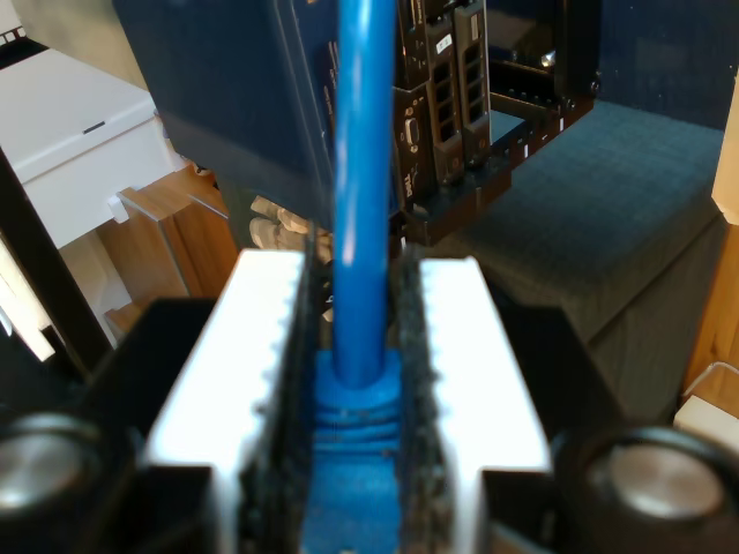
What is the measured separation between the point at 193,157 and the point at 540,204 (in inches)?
31.51

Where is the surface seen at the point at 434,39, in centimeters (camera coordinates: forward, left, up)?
(42.0, -3.4, 14.0)

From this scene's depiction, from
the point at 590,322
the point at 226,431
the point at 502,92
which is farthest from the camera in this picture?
the point at 590,322

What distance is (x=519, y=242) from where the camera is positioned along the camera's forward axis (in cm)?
116.9

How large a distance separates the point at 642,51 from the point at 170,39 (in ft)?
1.163

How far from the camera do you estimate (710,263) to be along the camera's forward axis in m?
1.555

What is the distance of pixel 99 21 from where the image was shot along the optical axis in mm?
667

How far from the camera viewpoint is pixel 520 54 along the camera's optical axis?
612 millimetres

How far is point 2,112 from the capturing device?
189.2 centimetres

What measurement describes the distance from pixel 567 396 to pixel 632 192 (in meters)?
1.275

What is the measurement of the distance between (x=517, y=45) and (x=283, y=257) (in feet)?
1.830

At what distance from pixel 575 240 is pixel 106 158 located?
152.8cm

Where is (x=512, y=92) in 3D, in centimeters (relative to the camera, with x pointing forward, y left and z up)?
(61.4, -11.7, 15.8)

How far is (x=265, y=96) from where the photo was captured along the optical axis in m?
0.432

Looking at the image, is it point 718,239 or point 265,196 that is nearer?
point 265,196

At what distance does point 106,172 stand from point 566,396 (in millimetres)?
2264

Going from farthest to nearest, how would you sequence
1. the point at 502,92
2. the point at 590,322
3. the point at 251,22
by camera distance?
the point at 590,322 → the point at 502,92 → the point at 251,22

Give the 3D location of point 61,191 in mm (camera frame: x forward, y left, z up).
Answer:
(2081, 928, 246)

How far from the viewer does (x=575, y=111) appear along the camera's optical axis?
23.65 inches

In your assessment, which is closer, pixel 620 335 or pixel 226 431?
pixel 226 431

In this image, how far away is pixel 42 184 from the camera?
203.7cm

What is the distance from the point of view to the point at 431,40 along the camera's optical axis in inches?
16.44
